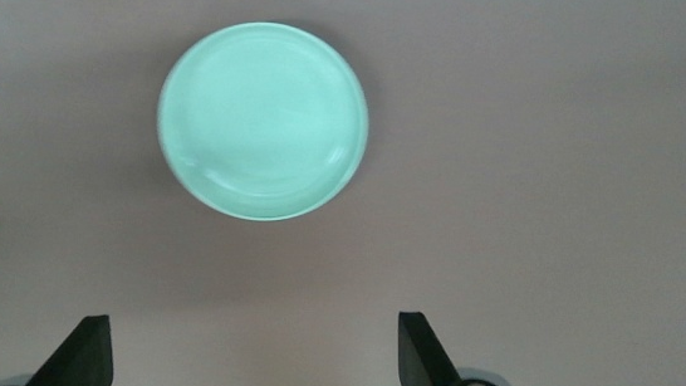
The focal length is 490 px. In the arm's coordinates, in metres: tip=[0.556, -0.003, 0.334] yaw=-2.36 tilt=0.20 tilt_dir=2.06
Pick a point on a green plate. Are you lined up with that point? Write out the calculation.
Green plate: at (263, 112)
Going straight down, the gripper lands at: (291, 103)
Error right in the image ≈ -0.028 m
Error up in the image ≈ -0.010 m
Image right, in the arm's axes = (cos(yaw), sin(yaw)) = (cos(-2.36), sin(-2.36)) = (-0.710, -0.704)
Image up, in the arm's axes = (-sin(yaw), cos(yaw)) = (0.704, -0.710)
Move = error right × image right + error up × image up = -0.028 × (-0.710, -0.704) + (-0.010) × (0.704, -0.710) = (0.013, 0.027) m
Target = tip + move = (0.556, -0.003) + (0.013, 0.027) = (0.569, 0.024) m
Length of the move = √(0.013² + 0.027²) = 0.030 m
Lined up (within 0.02 m)? 0.030 ≥ 0.02, so no
